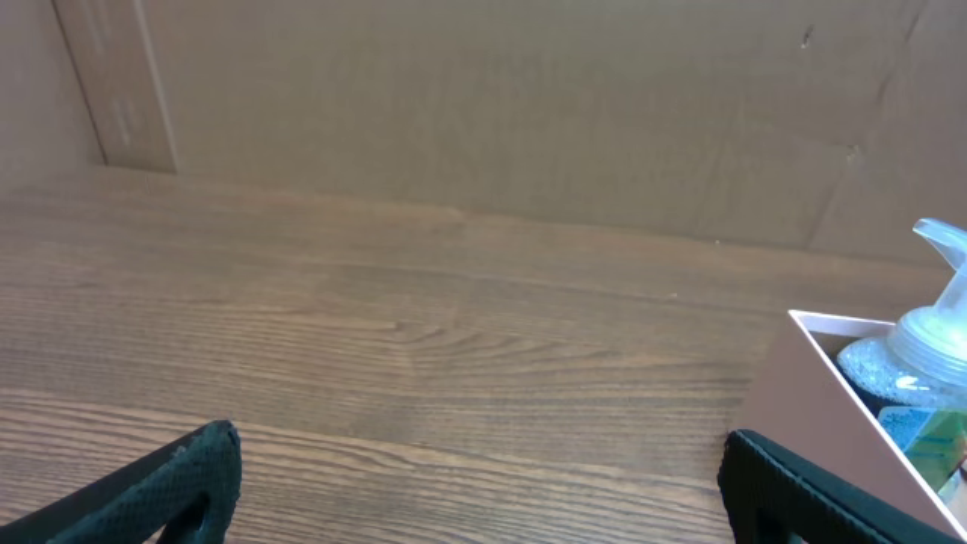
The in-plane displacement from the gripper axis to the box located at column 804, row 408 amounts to 171mm to the right and 107mm down.
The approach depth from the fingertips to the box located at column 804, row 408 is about 132mm.
